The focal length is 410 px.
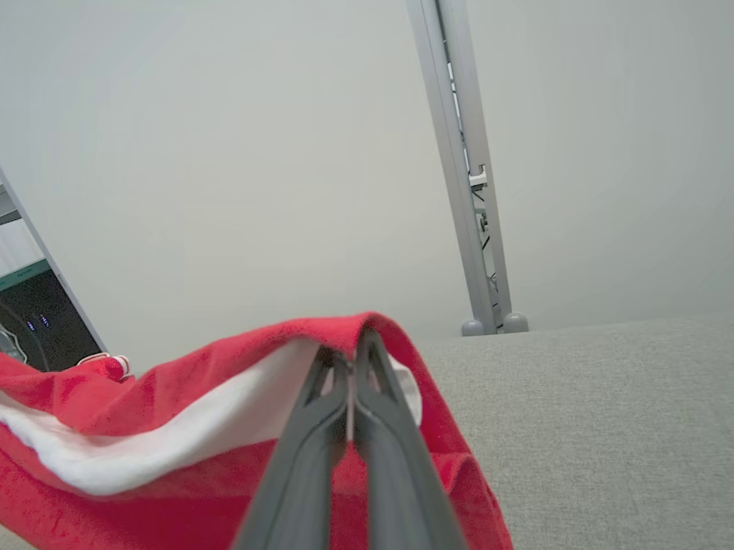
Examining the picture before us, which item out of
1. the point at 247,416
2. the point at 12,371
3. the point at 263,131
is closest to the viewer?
the point at 247,416

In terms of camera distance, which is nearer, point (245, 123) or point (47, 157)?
point (245, 123)

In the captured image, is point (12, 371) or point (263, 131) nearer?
point (12, 371)

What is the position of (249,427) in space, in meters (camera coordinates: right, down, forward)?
(-0.033, 0.043, 0.112)

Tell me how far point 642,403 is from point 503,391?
0.316 ft

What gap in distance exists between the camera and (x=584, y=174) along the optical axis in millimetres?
610

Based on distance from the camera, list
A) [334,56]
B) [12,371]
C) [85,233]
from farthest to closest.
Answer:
[85,233], [334,56], [12,371]

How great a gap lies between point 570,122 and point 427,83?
0.675 ft

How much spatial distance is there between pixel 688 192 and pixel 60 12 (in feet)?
3.48

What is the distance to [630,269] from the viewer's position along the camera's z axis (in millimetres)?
641

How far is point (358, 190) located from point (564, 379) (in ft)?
1.53

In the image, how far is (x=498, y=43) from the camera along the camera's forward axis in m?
0.58

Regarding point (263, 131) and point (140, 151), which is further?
point (140, 151)

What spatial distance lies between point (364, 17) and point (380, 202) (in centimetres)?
26.5

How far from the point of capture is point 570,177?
24.33 inches

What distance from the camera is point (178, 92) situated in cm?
72.2

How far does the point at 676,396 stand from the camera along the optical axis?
0.29m

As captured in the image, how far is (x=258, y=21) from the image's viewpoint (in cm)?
64.3

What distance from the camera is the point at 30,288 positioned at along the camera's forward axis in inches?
56.27

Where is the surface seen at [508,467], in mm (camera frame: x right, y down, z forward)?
(92, 126, 265)

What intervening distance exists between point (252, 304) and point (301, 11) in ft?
1.74

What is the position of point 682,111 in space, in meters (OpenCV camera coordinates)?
(0.403, -0.209, 0.549)

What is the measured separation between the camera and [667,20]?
519mm
